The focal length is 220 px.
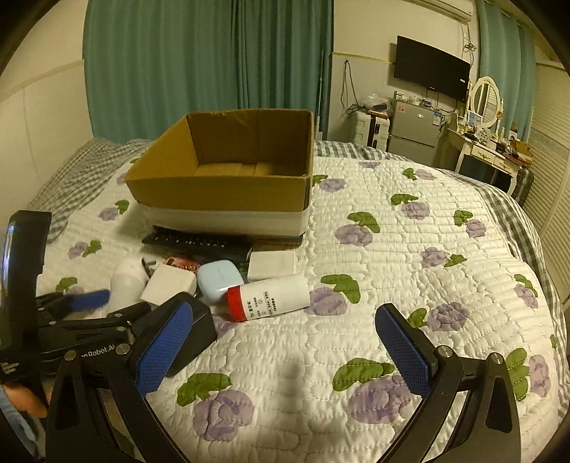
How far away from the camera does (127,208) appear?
0.32 metres

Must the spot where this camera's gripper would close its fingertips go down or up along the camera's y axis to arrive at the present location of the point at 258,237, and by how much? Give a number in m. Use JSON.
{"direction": "up", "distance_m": 0.039}

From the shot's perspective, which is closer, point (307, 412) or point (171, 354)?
point (171, 354)

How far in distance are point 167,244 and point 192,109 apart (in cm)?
154.7

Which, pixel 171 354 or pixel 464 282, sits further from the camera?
pixel 464 282

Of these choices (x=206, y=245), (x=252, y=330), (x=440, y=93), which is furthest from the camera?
(x=440, y=93)

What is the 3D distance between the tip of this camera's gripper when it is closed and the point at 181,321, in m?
0.06

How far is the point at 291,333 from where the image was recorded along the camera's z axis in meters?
0.18

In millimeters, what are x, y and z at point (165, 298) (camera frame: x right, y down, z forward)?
(-119, 59, 189)

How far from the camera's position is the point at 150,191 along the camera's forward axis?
0.21m

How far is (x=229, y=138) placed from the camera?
0.34 metres

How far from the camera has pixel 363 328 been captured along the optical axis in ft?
0.59

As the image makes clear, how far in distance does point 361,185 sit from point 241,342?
0.31 metres

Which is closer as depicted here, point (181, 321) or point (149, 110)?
point (181, 321)

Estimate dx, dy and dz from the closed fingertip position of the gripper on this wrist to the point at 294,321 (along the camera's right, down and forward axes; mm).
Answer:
(8, 41, 69)

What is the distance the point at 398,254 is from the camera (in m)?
0.25

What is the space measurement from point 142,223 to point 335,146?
42.2cm

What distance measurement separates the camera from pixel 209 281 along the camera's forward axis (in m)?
0.22

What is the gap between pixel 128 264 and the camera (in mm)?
199

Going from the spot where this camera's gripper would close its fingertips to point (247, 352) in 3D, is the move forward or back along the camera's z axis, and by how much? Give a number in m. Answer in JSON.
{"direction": "forward", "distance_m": 0.030}

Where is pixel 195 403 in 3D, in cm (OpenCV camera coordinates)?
(-6.7, 12.3, 12.0)

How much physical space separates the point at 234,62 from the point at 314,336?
2.37 meters

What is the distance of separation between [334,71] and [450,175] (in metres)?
1.76

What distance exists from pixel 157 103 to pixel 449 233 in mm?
1531

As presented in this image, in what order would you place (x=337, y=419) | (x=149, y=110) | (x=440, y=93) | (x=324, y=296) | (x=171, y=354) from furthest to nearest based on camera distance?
(x=440, y=93) > (x=149, y=110) > (x=324, y=296) > (x=337, y=419) > (x=171, y=354)

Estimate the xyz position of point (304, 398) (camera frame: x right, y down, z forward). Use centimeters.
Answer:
(1.4, 11.5, 12.8)

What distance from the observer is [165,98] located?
3.397 ft
